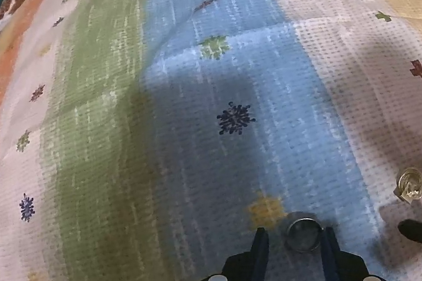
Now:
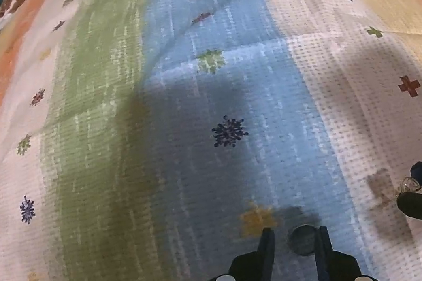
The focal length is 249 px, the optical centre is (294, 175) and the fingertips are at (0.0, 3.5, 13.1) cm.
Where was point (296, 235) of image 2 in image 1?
[308, 226]
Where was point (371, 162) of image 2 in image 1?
[385, 147]
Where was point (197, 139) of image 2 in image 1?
[202, 126]
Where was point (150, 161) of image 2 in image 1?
[151, 151]
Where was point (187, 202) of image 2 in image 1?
[191, 193]
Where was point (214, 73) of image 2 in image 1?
[218, 58]
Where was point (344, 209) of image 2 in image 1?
[359, 198]
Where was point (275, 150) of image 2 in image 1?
[284, 136]
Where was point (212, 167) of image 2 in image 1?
[217, 156]
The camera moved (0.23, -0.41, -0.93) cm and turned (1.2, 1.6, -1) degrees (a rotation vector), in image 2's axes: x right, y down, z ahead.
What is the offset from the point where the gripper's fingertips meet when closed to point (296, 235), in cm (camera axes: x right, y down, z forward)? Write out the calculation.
Match in image 1: (308, 226)
Lens distortion: small
With the camera's turn undone = (308, 226) rotated by (-1.2, -1.6, 1) degrees = (300, 232)
Shift in x = 300 - 296 = 4 px, too small to triangulate
Estimated depth ~ 14.0 cm
Right of the camera = (x - centre x) * depth / focal length = (296 - 294) * 14.0 / 249 = 0.1 cm
Down from the camera = (y - centre y) * depth / focal length = (235 - 175) * 14.0 / 249 = 3.4 cm
Offset = (right, down, depth) - fingertips = (0.1, 3.4, 14.0) - (0.0, 3.5, 13.1) = (0.1, -0.1, 0.9) cm
Between the fingers? maybe
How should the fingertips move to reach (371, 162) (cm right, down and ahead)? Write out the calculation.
Match in image 1: (385, 147)
Lens distortion: small
With the camera's turn undone = (385, 147) rotated by (-1.2, -1.6, 1) degrees = (377, 154)
Shift in y = 154 - 162 = -8 px, too small to triangulate
Estimated depth ~ 15.6 cm
Right of the camera ~ 5.0 cm
Down from the camera ~ -0.9 cm
Offset = (right, down, depth) - fingertips = (5.0, -0.9, 15.6) - (0.0, 3.5, 13.1) = (5.0, -4.4, 2.5) cm
Between the fingers? no
